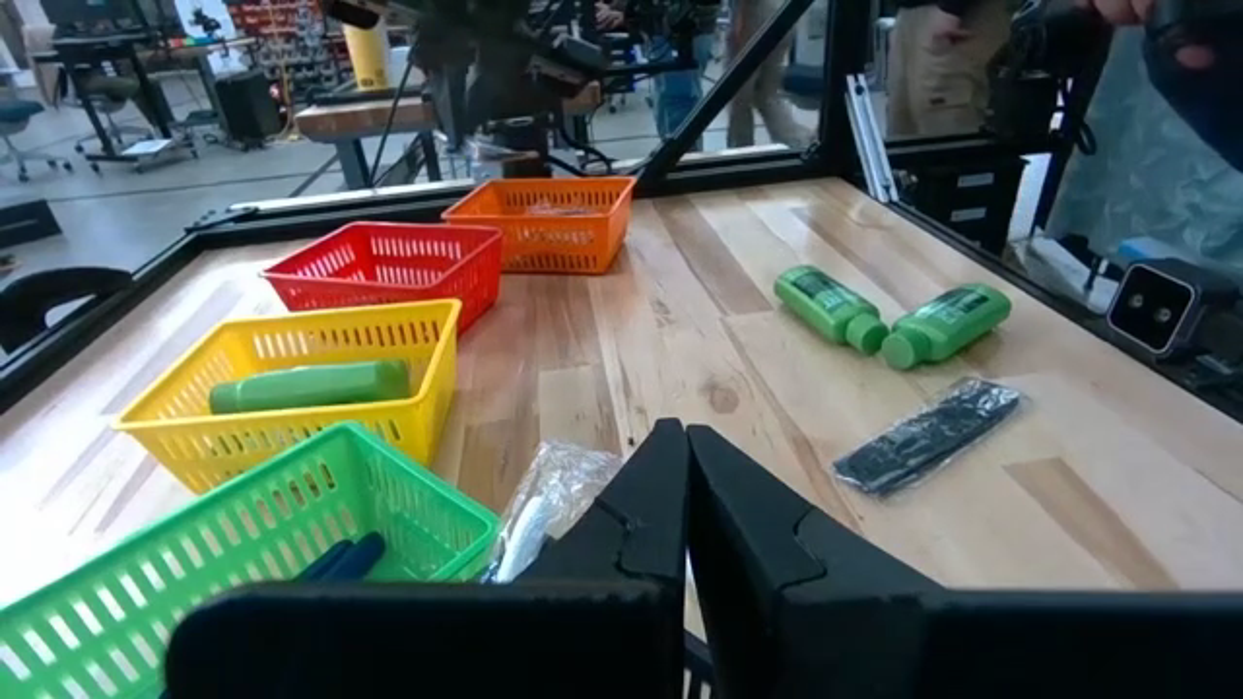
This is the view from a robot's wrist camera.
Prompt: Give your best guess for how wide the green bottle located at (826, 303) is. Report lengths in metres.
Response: 0.041 metres

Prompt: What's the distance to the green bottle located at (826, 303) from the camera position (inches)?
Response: 19.3 inches

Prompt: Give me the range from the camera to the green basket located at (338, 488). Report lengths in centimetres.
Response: 32.4 centimetres

